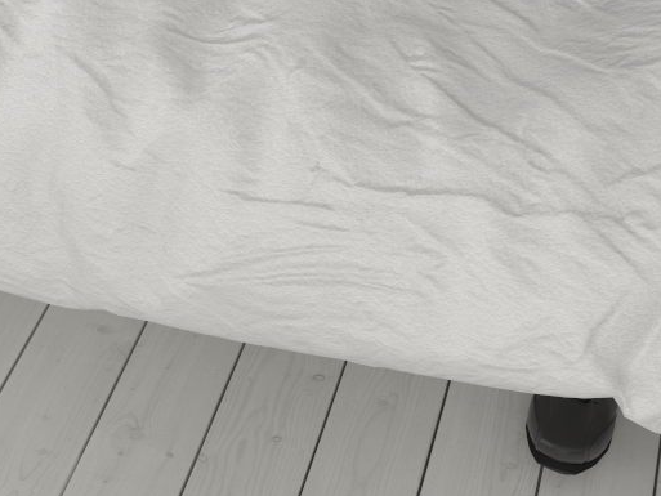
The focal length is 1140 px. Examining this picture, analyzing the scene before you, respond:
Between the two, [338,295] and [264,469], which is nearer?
[338,295]

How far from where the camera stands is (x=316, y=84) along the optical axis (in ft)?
3.85

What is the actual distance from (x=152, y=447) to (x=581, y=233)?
693 mm

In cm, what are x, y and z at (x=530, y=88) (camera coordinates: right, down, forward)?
(21, -16, 116)

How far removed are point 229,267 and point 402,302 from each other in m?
0.18

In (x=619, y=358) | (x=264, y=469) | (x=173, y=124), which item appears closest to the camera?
(x=619, y=358)

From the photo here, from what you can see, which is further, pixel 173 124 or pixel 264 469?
pixel 264 469

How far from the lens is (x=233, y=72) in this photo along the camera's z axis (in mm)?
1194

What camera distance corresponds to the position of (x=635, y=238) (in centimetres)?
107

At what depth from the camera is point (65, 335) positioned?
163 cm

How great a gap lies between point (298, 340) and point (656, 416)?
0.37m

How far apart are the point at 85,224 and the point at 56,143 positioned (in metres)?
0.09

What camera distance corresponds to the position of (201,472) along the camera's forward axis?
1492 mm

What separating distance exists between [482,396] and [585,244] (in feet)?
1.63

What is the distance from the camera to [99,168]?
1.20 m

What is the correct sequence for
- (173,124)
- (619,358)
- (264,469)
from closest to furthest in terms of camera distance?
(619,358) → (173,124) → (264,469)

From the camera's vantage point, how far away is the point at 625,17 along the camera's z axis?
1.22 m

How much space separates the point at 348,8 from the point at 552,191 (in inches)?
12.3

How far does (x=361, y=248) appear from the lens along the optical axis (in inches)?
44.4

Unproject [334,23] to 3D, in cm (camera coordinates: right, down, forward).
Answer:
(0, -24, 122)

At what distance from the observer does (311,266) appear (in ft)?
3.76

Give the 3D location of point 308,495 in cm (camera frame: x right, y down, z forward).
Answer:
(-3, 31, 146)

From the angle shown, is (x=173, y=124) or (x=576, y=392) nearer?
(x=576, y=392)
